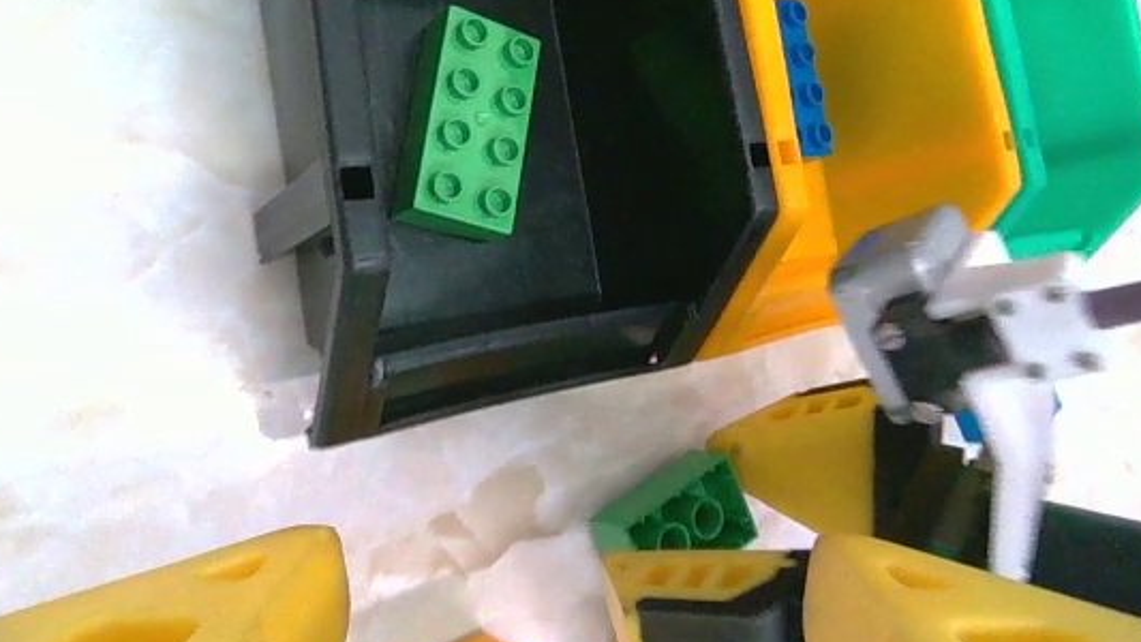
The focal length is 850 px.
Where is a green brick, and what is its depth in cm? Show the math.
Pixel: (478, 65)
Endpoints: (411, 114), (527, 132)
Size in the image = √((527 − 411)² + (132 − 114)²) = 117 px
Real size ≈ 3.5 cm
Distance = focal length × real size / size in the image = 850 × 3.5 / 117 = 25.4 cm
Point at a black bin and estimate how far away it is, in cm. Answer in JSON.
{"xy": [649, 189], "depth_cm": 26.1}
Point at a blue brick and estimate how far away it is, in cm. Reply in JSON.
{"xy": [810, 110], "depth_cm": 32.5}
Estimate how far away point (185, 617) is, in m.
0.071
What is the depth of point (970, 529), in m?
0.195
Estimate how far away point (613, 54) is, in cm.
27.0
